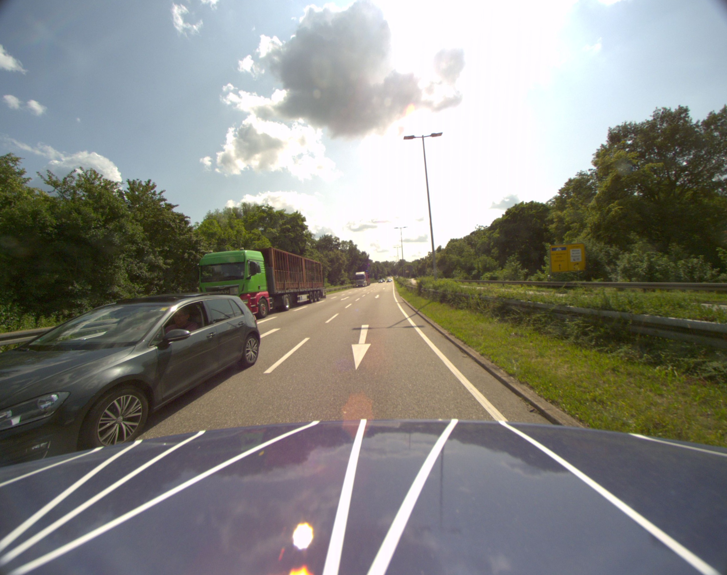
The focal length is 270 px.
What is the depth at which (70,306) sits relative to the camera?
11531 millimetres

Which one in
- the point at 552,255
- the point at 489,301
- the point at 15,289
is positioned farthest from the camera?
the point at 552,255

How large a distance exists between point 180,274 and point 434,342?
18266mm

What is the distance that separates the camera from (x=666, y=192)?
89.4ft

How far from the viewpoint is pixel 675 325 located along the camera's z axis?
3.66 metres

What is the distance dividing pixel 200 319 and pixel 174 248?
16931 mm

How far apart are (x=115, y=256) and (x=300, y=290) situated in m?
10.3

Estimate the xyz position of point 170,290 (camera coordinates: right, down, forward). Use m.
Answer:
(-12.33, 0.17, 17.22)

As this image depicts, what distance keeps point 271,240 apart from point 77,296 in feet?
88.0

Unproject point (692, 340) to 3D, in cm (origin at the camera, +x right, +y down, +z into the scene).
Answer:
(403, 65, 329)

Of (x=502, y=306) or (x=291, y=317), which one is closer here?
(x=502, y=306)

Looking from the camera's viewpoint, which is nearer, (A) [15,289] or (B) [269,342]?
(B) [269,342]

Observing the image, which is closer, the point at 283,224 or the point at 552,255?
the point at 552,255

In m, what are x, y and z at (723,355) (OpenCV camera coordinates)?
(4.07, 0.76, 3.03)

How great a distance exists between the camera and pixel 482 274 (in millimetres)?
48919

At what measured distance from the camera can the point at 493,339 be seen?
636 cm

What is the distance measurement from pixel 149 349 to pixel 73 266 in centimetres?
1343

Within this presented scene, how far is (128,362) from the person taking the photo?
2913 mm

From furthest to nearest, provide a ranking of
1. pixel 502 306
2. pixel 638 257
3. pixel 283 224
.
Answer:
pixel 283 224
pixel 638 257
pixel 502 306

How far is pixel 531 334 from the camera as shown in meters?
6.13

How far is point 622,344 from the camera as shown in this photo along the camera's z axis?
4.07m

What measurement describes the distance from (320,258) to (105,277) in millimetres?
43710

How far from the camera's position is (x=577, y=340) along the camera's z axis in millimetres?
4911
